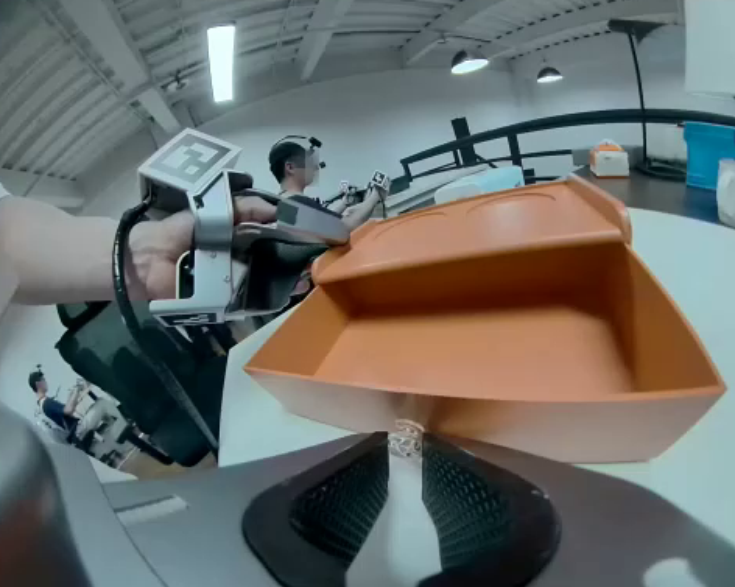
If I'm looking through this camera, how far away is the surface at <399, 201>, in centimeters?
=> 115 cm
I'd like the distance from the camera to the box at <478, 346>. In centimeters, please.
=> 15 cm
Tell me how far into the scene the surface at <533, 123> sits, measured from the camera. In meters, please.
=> 1.11 m
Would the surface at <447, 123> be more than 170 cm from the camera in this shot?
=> yes
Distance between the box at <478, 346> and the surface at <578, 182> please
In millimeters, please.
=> 167 mm
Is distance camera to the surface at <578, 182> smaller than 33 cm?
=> yes
